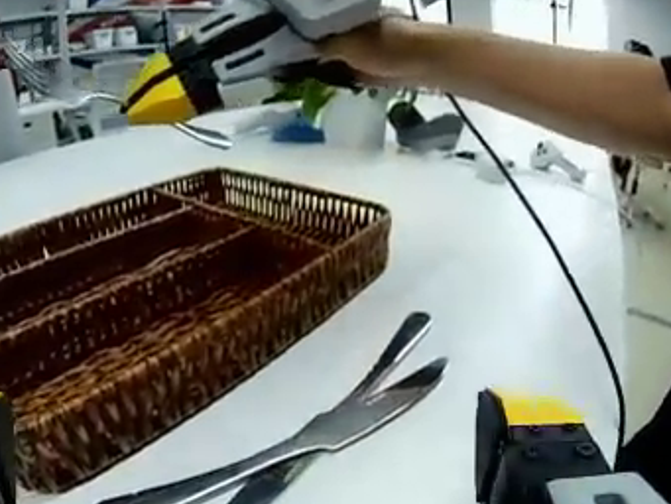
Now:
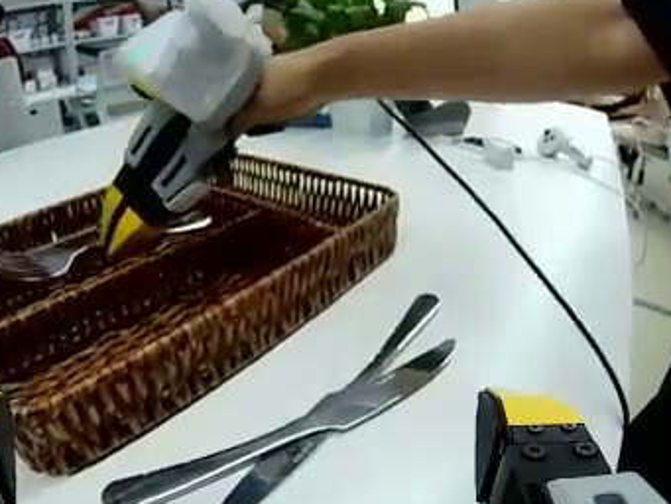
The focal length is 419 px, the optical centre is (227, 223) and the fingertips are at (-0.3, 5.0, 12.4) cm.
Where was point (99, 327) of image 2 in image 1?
[89, 346]
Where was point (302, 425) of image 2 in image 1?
[292, 445]
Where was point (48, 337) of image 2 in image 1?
[38, 355]
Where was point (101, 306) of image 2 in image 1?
[91, 324]
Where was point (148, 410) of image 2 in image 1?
[137, 430]
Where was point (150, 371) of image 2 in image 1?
[139, 390]
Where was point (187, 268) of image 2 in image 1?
[177, 287]
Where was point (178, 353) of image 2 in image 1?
[167, 373]
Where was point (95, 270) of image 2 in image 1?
[86, 287]
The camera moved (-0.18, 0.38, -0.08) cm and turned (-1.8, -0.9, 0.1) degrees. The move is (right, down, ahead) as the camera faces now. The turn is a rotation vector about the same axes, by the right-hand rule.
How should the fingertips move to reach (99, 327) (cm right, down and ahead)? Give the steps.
In image 1: (89, 346)
Lens distortion: small
With the camera's turn undone = (89, 346) rotated by (1.8, 0.9, -0.1) degrees = (98, 331)
Parallax in y = 331 − 327 = 4 px, too small to triangulate
Depth by eye ≈ 26.9 cm
Right of the camera ≈ -8.7 cm
Down from the camera ≈ 7.1 cm
Offset = (right, down, depth) − fingertips = (-8.7, 7.1, 26.9) − (-0.3, 5.0, 12.4) = (-8.4, 2.1, 14.5) cm
If I closed now, would that point be between the fingertips? no
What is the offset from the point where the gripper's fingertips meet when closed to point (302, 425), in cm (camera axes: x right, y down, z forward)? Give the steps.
In image 1: (292, 445)
Lens distortion: too large to triangulate
Depth by eye ≈ 20.4 cm
Right of the camera ≈ 4.0 cm
Down from the camera ≈ 10.9 cm
Offset = (right, down, depth) − fingertips = (4.0, 10.9, 20.4) − (-0.3, 5.0, 12.4) = (4.3, 5.9, 8.0) cm
If I closed now, would that point be between the fingertips? no
